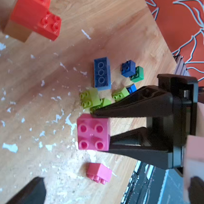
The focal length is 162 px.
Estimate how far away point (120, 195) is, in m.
0.34
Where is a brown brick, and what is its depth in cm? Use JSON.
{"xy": [17, 30], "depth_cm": 24.0}
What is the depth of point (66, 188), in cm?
26.3
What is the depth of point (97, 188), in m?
0.30
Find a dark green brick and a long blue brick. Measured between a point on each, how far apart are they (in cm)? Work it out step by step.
Dark green brick: at (137, 74), depth ≈ 43.0 cm
Long blue brick: at (102, 73), depth ≈ 35.3 cm
Offset in the image plane ≈ 8.8 cm
Depth offset = 43.0 - 35.3 = 7.7 cm
Total distance = sqrt(offset in the image plane^2 + depth offset^2) = sqrt(8.8^2 + 7.7^2) = 11.7 cm
